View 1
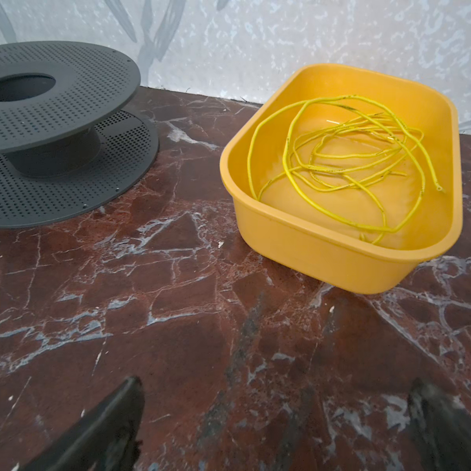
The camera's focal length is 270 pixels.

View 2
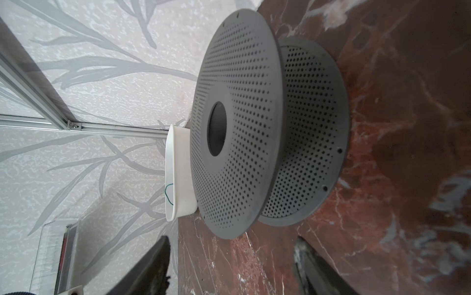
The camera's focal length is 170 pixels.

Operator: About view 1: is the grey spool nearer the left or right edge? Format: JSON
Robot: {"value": "left"}
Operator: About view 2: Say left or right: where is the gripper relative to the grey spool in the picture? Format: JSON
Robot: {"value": "left"}
